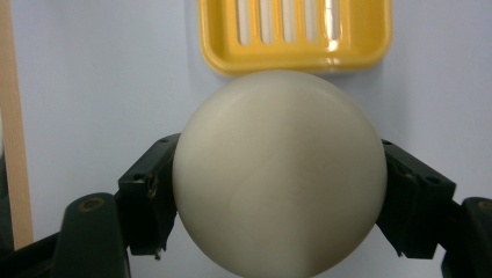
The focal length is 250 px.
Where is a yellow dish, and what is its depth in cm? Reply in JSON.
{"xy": [299, 35], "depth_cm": 19.3}
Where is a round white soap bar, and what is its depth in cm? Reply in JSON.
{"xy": [279, 172], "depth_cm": 6.1}
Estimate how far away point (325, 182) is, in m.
0.062
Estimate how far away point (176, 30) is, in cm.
19.9
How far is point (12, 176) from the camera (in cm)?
20.3
